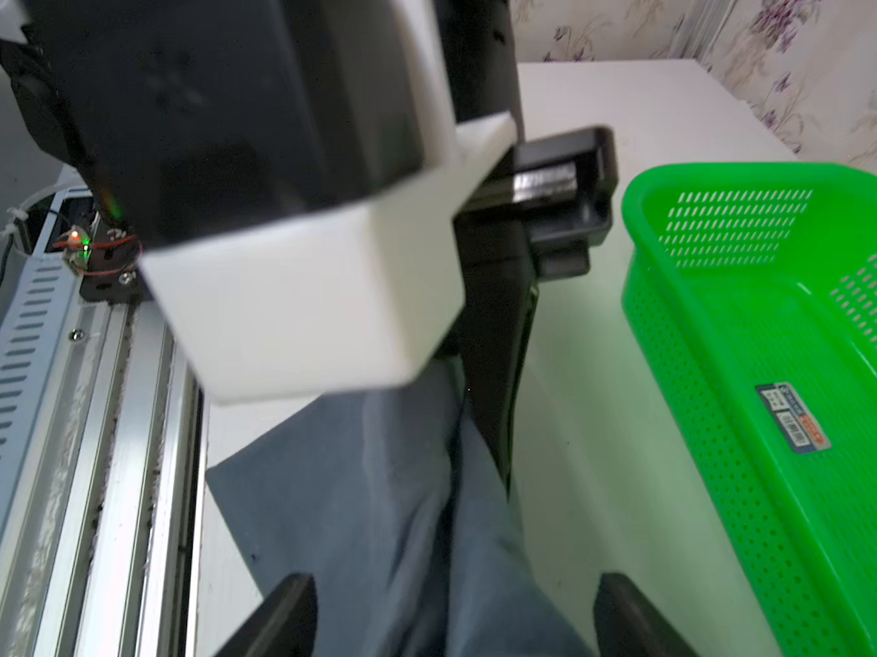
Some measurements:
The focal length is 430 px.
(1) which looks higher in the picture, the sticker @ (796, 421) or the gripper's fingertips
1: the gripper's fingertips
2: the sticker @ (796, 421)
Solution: 2
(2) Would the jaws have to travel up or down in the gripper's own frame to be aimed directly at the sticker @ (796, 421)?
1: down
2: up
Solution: 1
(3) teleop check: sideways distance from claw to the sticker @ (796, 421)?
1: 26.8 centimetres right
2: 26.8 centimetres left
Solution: 1
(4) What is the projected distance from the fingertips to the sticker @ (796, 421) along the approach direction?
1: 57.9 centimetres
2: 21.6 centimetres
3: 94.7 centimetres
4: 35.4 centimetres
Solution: 2
